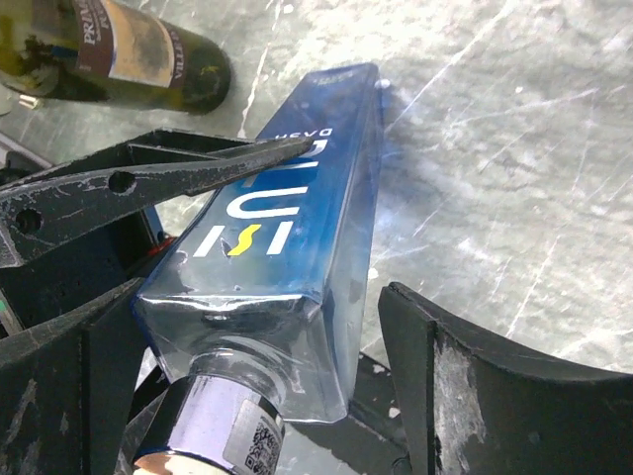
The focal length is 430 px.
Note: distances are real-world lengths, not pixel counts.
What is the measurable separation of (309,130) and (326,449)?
0.345m

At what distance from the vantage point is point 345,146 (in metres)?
0.181

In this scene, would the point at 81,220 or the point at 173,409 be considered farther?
the point at 81,220

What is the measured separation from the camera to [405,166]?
35.8cm

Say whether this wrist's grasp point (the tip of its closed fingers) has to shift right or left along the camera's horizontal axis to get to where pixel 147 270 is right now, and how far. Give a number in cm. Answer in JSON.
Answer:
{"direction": "left", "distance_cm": 5.7}

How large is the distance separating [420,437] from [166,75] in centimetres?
31.3

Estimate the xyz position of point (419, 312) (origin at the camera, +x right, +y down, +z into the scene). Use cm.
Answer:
(2.5, 1.9, 10.9)

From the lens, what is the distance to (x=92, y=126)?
0.490 meters

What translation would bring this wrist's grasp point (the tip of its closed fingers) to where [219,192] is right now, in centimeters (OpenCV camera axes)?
(-2.2, -3.6, 2.1)

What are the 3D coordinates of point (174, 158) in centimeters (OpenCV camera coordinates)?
(-6.2, -3.4, 18.1)

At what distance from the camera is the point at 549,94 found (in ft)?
1.020

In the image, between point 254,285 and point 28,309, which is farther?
point 28,309

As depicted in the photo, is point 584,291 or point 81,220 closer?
point 81,220

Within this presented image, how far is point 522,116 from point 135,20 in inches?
11.26

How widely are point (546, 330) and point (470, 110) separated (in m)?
0.176

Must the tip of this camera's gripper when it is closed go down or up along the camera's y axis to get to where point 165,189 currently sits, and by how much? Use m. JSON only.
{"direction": "up", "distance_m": 0.036}

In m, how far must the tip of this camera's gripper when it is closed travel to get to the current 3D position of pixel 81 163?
0.085

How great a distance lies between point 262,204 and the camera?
15.3cm

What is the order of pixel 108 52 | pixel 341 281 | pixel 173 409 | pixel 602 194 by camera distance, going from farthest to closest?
pixel 602 194 → pixel 108 52 → pixel 341 281 → pixel 173 409

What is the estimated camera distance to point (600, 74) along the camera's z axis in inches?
11.73

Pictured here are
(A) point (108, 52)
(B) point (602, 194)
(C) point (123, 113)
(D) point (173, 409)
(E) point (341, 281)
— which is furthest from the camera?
(C) point (123, 113)

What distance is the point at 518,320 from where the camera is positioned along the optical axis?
0.344m

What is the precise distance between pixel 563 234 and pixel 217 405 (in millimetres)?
304

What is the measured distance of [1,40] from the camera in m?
0.225

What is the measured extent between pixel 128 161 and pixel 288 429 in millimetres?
359

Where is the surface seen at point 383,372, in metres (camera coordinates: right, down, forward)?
(0.060, 0.123, 0.396)

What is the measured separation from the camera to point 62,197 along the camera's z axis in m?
0.131
